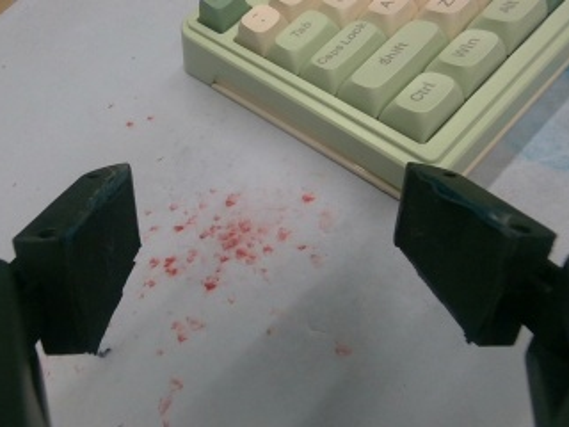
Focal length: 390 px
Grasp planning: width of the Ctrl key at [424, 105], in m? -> 0.023m.
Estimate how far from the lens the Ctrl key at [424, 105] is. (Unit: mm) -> 123mm.
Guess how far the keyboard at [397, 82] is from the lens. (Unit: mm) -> 132mm.
